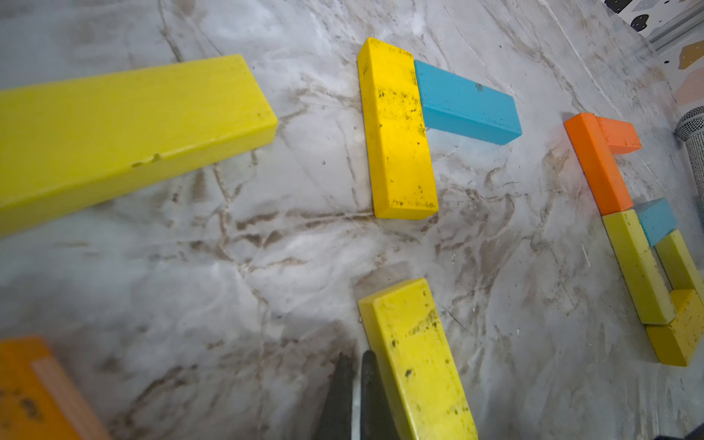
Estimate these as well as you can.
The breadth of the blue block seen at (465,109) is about 1.3 in.
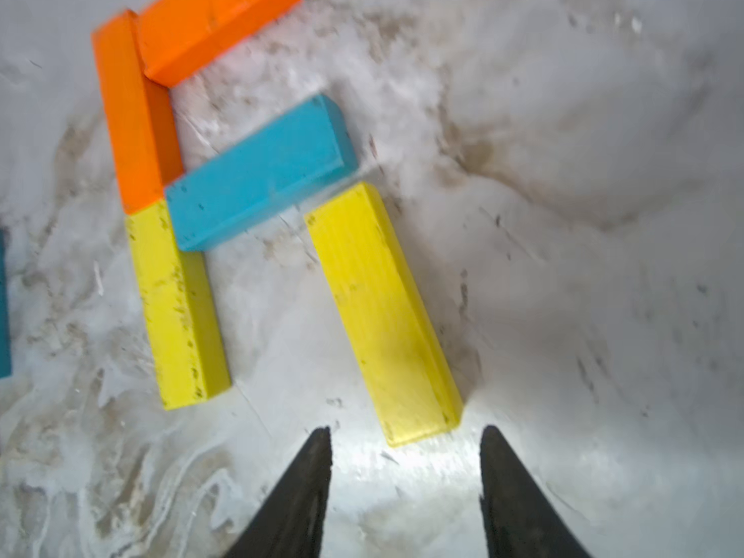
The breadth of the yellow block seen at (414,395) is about 1.2 in.
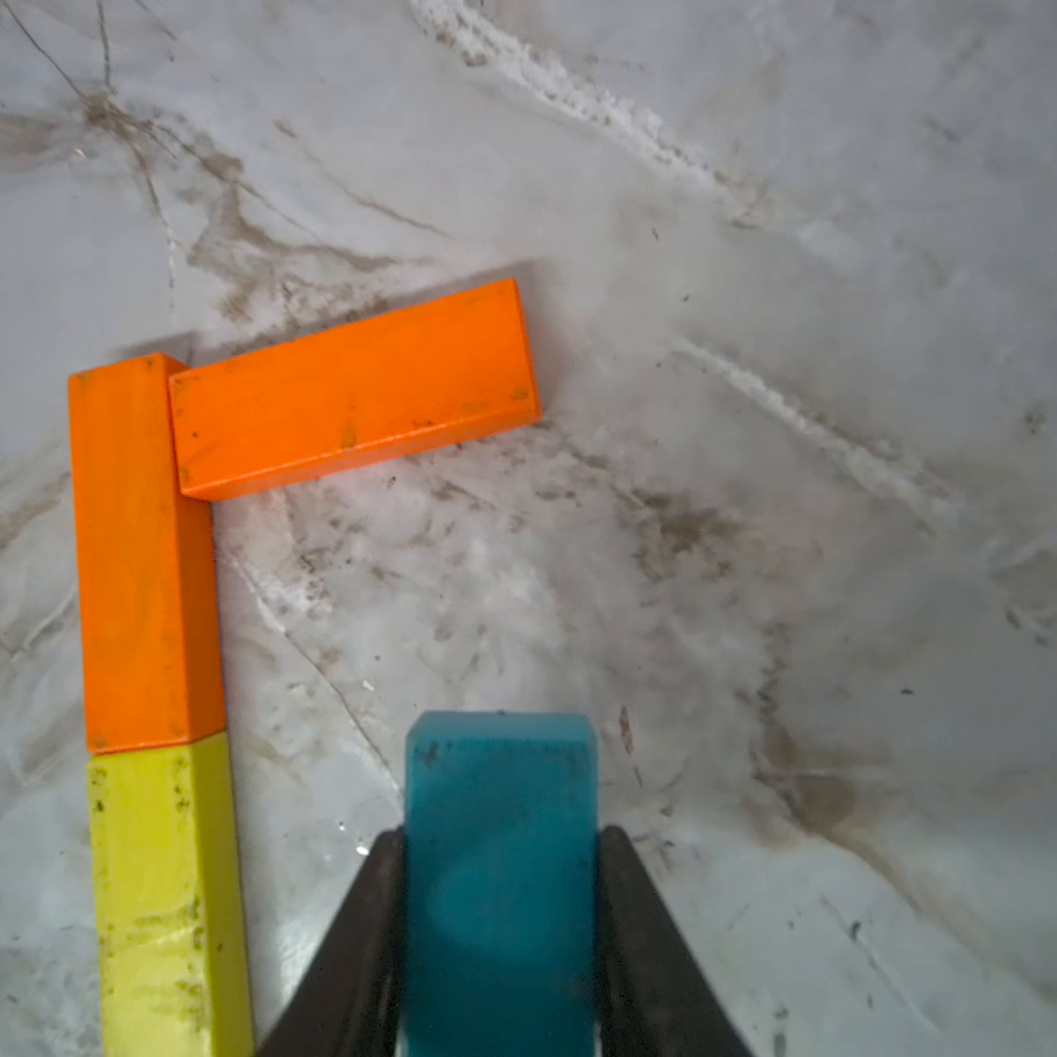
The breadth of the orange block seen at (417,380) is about 1.2 in.
